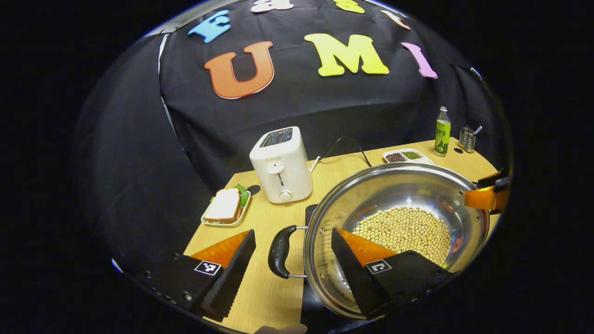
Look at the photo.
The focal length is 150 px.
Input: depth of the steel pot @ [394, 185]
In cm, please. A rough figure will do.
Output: Maybe 20 cm.
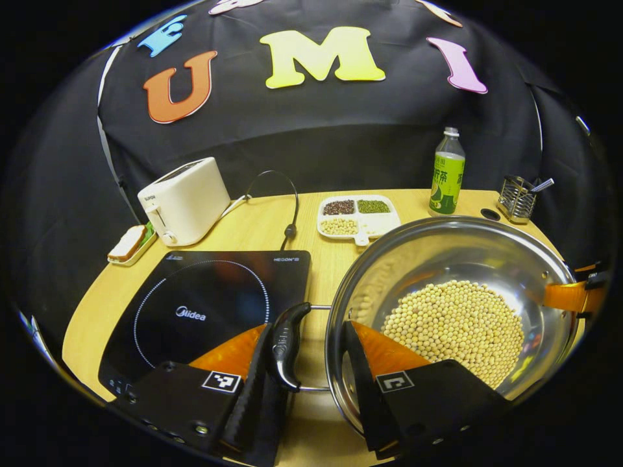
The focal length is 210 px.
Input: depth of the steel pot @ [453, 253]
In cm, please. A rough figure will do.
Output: Maybe 19 cm.
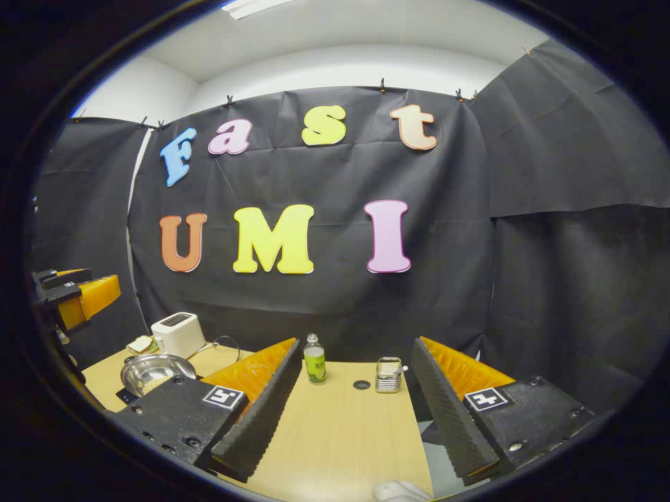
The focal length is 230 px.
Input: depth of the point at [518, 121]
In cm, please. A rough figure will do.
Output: Maybe 45 cm.
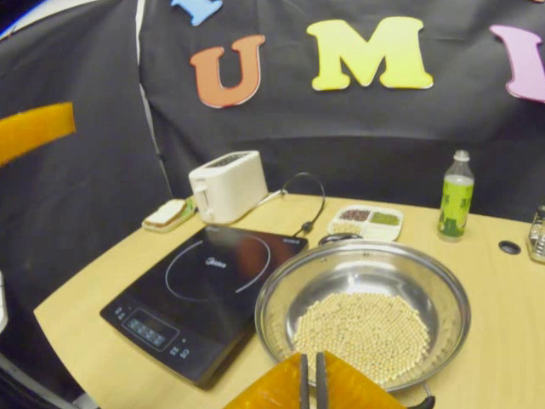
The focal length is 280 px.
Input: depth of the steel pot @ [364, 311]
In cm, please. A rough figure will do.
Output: Maybe 34 cm.
